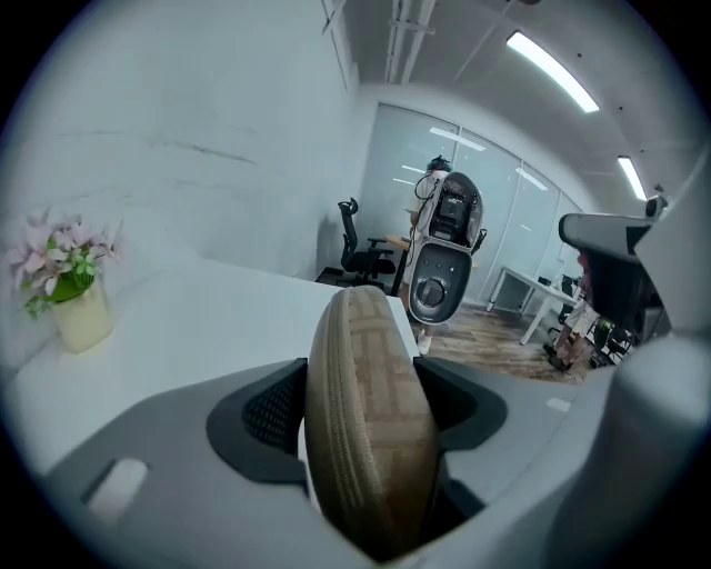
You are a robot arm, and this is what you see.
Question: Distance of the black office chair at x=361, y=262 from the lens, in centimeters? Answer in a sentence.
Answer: Along the camera's viewing axis, the black office chair at x=361, y=262 is 175.8 centimeters out.

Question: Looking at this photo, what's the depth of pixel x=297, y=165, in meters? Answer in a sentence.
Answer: Relative to the camera, pixel x=297, y=165 sits at a depth of 0.821 meters.

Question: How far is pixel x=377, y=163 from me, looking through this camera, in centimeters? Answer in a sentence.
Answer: Pixel x=377, y=163 is at a depth of 176.3 centimeters.

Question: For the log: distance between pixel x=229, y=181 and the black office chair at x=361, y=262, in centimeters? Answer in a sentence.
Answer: Pixel x=229, y=181 and the black office chair at x=361, y=262 sit about 142.1 centimeters from each other.

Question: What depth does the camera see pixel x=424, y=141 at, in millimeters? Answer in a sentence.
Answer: From the lens, pixel x=424, y=141 is about 1608 millimeters away.

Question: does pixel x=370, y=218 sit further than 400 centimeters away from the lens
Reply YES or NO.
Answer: NO

